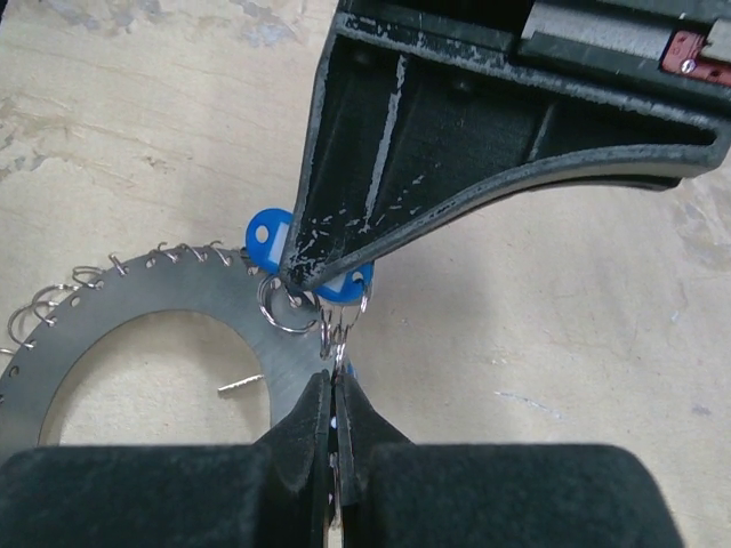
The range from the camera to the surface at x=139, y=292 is 20.0 centimeters.
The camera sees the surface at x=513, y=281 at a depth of 26.9 centimeters.
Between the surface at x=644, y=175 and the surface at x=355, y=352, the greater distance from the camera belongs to the surface at x=355, y=352.
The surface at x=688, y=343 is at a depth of 27.9 centimeters.
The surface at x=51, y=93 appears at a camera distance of 25.2 centimeters.
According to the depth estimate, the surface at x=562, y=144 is 12.2 centimeters from the camera.
